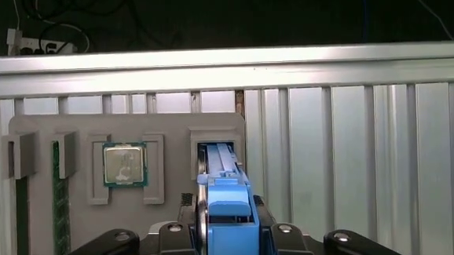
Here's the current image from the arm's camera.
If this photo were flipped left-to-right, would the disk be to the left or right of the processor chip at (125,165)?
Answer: left
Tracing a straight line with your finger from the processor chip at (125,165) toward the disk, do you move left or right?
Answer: right
